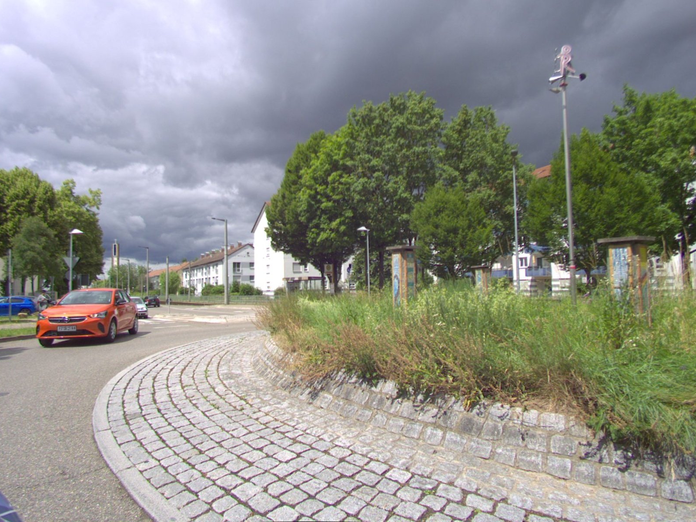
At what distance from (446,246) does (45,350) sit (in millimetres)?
18371

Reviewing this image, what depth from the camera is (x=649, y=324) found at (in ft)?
13.8

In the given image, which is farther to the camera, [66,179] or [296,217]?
[66,179]

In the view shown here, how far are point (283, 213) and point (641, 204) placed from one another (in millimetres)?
23480

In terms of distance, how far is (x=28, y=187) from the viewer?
39.7m

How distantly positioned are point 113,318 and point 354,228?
946 inches

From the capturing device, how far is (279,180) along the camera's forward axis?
36008 mm

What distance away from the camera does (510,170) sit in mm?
27013

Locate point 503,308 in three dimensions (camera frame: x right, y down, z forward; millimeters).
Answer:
(1529, 454, 4407)

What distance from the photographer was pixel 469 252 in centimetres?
2284

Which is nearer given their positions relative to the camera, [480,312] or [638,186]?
[480,312]

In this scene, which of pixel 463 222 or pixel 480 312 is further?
pixel 463 222

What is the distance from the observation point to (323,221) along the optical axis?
30.5 meters

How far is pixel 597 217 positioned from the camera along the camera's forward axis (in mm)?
19976

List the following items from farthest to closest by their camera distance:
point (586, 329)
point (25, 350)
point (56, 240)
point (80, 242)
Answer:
point (80, 242) → point (56, 240) → point (25, 350) → point (586, 329)

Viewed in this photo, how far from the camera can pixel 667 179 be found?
83.0 ft

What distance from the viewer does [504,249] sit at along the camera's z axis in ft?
95.3

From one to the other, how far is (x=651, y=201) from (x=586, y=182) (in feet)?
9.03

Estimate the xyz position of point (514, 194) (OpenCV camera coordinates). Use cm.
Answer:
(1060, -415, 2862)

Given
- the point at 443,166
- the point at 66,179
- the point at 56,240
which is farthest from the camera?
the point at 66,179

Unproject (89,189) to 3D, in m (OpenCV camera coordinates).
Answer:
(-36.22, -9.79, 58.34)

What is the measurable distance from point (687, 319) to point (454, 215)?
1830cm

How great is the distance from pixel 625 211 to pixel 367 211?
46.1 ft
